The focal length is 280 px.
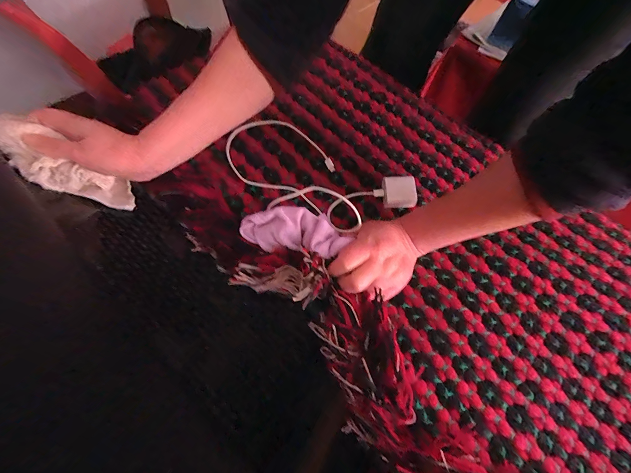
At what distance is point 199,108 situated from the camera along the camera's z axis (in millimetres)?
336

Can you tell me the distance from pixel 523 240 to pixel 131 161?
0.514 metres

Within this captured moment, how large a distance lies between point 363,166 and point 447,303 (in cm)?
23.3

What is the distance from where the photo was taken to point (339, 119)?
46.7 cm

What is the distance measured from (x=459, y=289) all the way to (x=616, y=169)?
19.8 centimetres

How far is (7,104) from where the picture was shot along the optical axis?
640 mm

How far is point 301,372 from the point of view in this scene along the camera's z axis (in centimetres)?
32.4

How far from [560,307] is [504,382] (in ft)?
0.426

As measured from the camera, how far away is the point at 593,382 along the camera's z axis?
0.331 meters

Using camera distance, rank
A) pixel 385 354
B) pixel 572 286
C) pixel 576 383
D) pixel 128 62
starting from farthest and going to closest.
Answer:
pixel 128 62 → pixel 572 286 → pixel 576 383 → pixel 385 354

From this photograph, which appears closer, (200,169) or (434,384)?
(434,384)

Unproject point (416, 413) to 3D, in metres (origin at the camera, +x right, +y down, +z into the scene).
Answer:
(0.105, 0.184, 0.293)

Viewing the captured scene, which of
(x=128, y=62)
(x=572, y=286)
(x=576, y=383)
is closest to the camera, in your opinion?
(x=576, y=383)

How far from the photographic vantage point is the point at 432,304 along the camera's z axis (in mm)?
356

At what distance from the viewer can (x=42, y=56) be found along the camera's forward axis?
2.119 ft

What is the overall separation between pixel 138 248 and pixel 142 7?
751mm

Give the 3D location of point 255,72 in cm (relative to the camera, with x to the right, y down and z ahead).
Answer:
(-7.0, -19.1, 32.9)

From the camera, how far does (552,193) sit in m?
0.243

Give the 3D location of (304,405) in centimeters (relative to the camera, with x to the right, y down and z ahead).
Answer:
(-1.2, 18.5, 30.7)

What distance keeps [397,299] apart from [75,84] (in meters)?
0.974

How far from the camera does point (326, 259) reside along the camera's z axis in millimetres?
332

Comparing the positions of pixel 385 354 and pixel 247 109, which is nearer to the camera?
pixel 385 354
